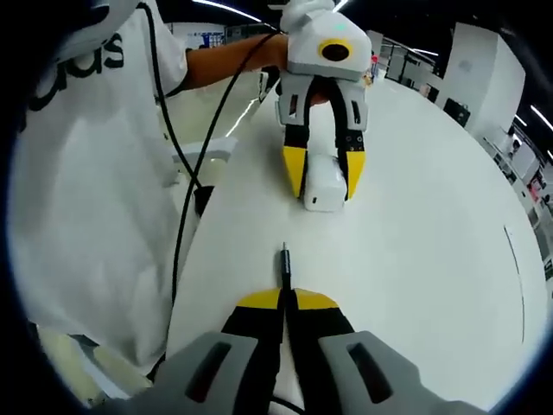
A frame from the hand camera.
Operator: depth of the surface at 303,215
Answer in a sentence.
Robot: The depth is 171 millimetres.
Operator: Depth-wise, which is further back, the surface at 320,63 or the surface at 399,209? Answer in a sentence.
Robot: The surface at 399,209 is deeper.
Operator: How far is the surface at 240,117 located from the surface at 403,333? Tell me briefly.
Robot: Somewhere around 2561 millimetres.
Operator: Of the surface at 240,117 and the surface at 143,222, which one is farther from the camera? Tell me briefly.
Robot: The surface at 240,117, I'd say.
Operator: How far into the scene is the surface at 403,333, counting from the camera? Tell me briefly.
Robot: Around 102 millimetres.
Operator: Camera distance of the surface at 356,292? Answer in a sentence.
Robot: It's 127 millimetres away.
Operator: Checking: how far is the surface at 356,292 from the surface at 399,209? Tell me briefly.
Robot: Best guess: 116 millimetres.
